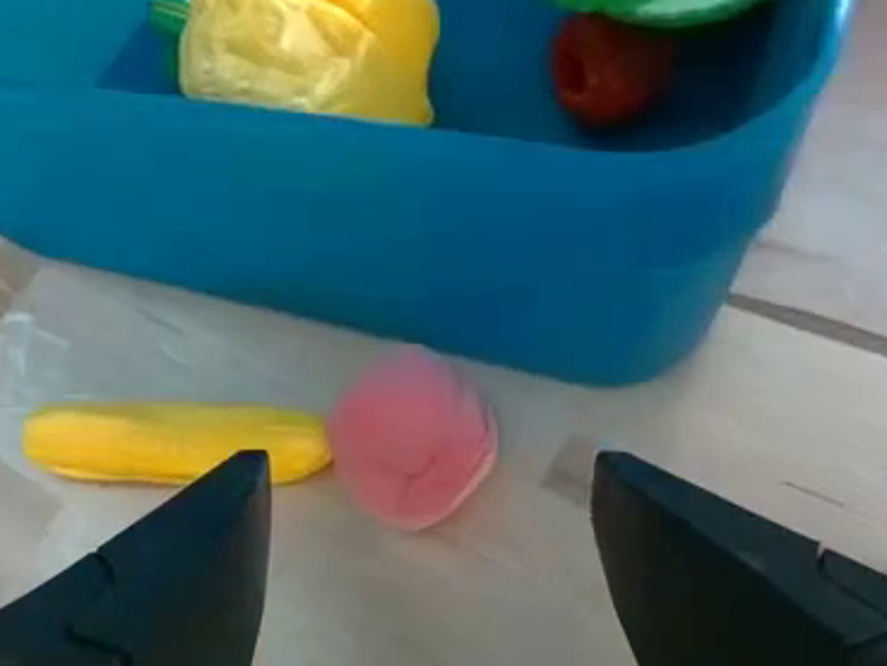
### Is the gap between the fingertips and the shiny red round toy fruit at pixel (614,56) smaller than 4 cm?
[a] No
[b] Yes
[a] No

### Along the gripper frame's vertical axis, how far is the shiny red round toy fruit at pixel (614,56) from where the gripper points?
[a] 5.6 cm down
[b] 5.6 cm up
[b] 5.6 cm up

